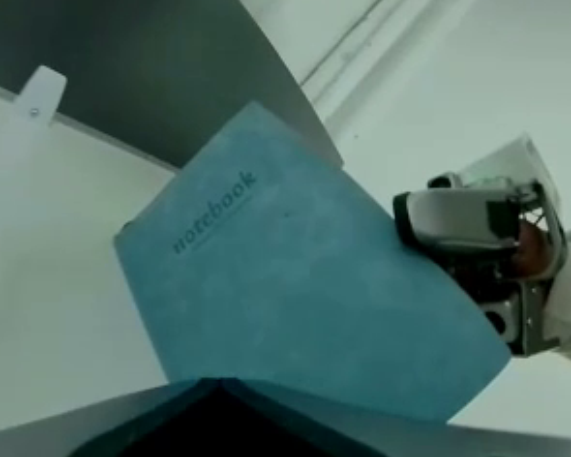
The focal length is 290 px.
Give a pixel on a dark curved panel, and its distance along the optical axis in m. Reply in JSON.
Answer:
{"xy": [119, 22], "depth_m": 0.242}

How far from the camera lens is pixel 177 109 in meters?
0.380

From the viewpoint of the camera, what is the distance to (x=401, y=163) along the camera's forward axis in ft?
3.375

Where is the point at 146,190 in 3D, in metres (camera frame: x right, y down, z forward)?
(-0.172, -0.049, 0.335)

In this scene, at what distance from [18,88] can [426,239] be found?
1.238 feet

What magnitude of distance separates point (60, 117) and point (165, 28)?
0.167 metres

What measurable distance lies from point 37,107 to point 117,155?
0.123m

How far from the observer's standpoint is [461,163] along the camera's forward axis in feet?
3.190

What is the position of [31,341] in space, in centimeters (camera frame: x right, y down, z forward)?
(-12.5, 5.8, 10.6)

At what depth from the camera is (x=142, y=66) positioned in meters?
0.299

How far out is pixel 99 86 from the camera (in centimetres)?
27.6

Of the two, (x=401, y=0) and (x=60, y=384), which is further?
(x=401, y=0)

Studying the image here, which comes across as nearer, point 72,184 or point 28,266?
point 28,266

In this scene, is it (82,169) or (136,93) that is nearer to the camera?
(82,169)

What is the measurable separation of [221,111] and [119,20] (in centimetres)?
21.4

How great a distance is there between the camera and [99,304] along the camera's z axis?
0.160m

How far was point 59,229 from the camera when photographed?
174mm

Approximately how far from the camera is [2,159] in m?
0.167
